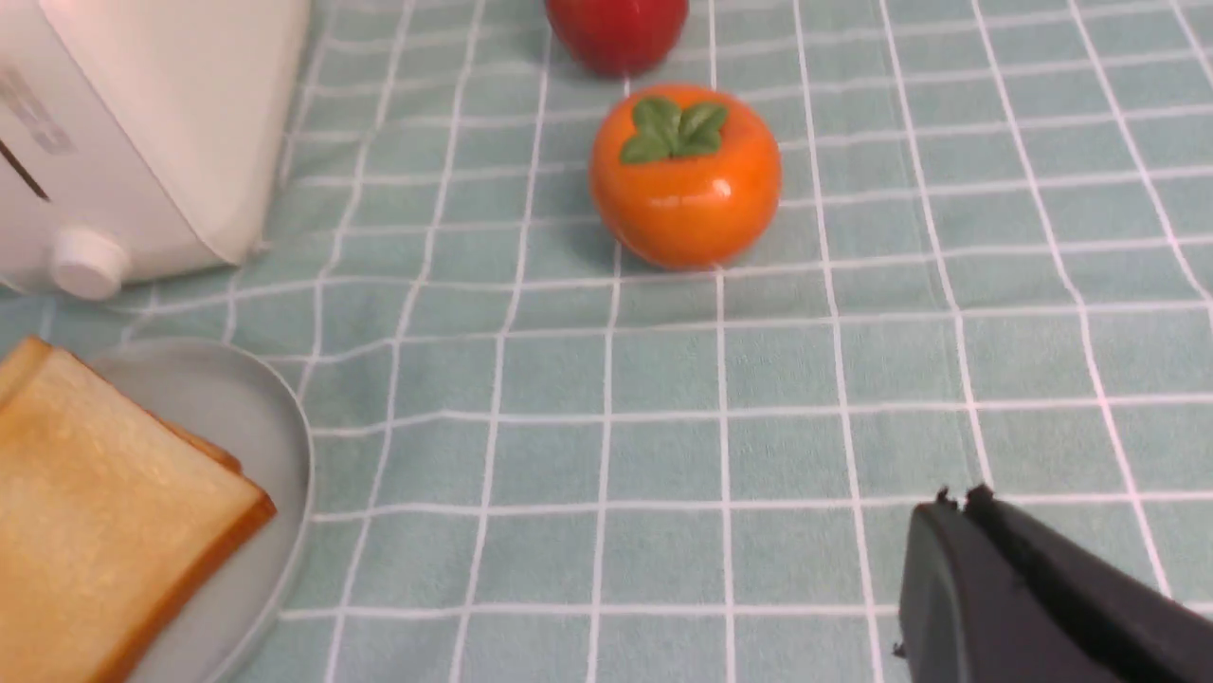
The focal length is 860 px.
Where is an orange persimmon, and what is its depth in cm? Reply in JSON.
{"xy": [685, 179], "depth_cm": 35.2}
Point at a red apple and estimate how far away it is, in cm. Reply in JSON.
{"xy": [616, 33], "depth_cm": 44.7}
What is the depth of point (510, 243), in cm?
42.8
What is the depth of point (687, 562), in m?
0.313
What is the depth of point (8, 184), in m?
0.364
